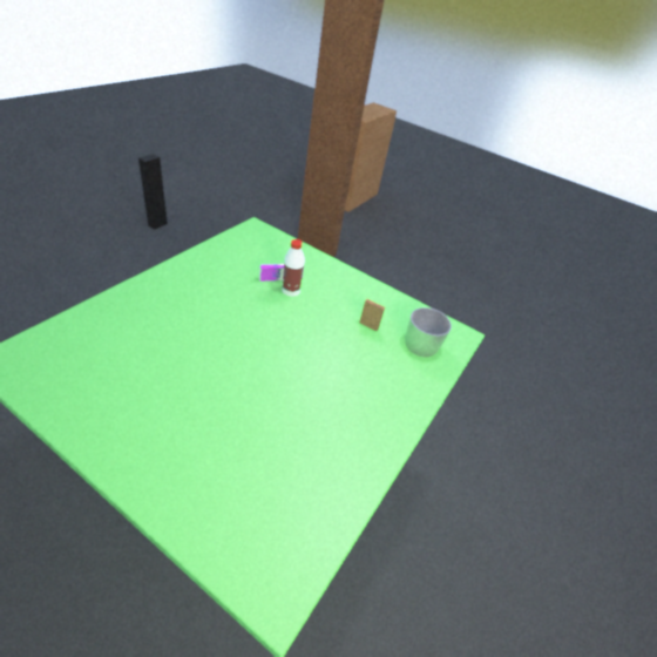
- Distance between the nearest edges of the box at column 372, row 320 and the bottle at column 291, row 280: 19.1 centimeters
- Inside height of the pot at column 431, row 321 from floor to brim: 8.4 centimeters
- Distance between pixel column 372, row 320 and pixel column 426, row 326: 14.6 centimeters
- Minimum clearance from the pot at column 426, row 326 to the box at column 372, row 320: 6.6 centimeters
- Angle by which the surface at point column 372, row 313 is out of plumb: 0°
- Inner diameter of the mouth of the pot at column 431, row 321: 9.6 centimeters
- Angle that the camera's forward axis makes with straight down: 48°
